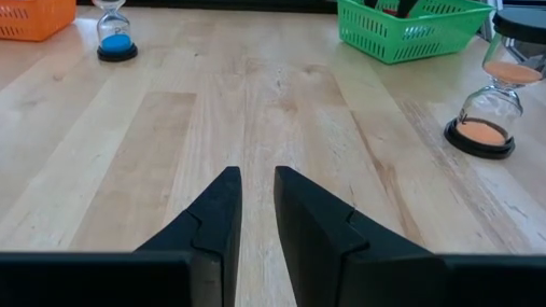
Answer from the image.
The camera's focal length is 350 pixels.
(1) If a marble started at the orange-sand hourglass and rolled straight toward the left edge of the photo, would it cross the photo's centre line?
a. yes
b. no
Solution: a. yes
(2) If the orange-sand hourglass were dragged vertically to the bottom of the photo, would the bottom-left quarter contain it?
a. yes
b. no
Solution: b. no
(3) Would the green basket at pixel [433, 32] survive a crop that discards the left half of the image?
a. no
b. yes
Solution: b. yes
